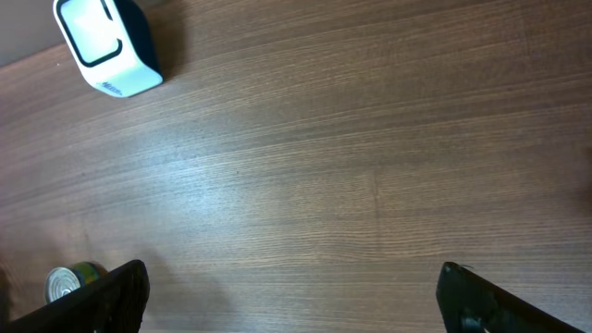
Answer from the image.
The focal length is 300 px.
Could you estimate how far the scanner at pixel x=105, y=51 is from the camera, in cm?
37.5 centimeters
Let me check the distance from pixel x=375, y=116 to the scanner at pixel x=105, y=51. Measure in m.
0.343 meters
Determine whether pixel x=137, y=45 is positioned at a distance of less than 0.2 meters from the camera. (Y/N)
N
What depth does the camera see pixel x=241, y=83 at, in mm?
393 millimeters
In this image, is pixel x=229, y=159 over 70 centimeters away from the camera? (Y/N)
N
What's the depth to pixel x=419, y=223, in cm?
32.8 centimeters
